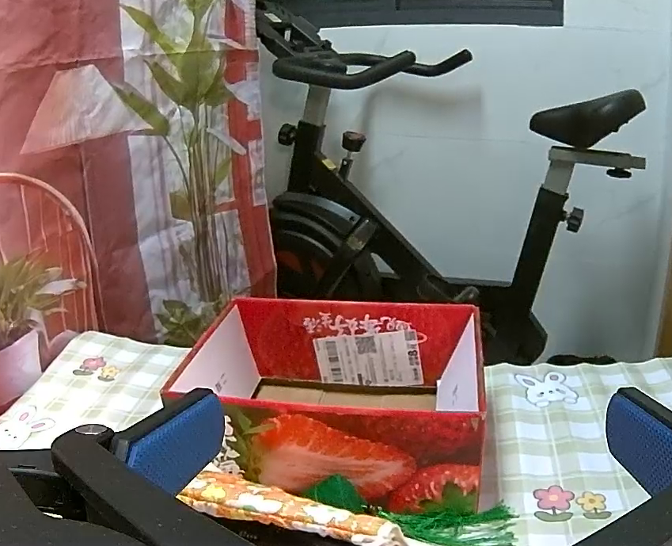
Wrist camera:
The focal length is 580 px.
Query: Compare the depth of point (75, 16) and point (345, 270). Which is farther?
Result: Point (345, 270).
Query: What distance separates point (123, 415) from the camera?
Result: Around 73.1 cm.
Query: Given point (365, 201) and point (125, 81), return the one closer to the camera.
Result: Point (125, 81).
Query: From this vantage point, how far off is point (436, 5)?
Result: Around 153.0 cm.
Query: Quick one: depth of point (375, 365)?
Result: Around 73.9 cm.
